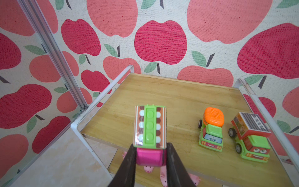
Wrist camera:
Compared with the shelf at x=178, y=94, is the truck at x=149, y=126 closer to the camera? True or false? True.
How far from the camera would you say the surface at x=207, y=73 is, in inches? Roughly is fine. 15 in.
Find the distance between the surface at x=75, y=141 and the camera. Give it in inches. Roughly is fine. 20 in.
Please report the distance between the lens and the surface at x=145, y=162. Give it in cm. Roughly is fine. 8 cm.
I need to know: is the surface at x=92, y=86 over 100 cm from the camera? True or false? False.
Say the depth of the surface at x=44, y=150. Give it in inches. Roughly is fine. 19 in.
